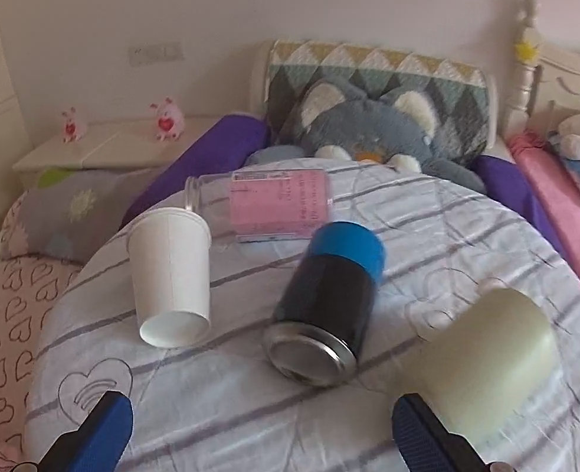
(1) Is a pink label visible? Write 1 for yes and 0 for no.
Solution: 1
(2) Find the white paper cup. Give the pixel, then the depth in inches.
Solution: (171, 277), 9.6in
(3) Are the camera and the black tumbler more than 12in apart? Write 1 for yes and 0 for no.
Solution: 0
(4) depth from camera for pixel (416, 113)
In inches, please.
Solution: 35.2
(5) Seen from the camera, which is farther off, pixel (46, 169) or pixel (222, 383)?
Solution: pixel (46, 169)
(6) Give a pixel on a pale green cup, and its distance along the optical axis in inches.
Solution: (485, 363), 6.9in
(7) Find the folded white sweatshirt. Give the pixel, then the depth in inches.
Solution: Not in frame
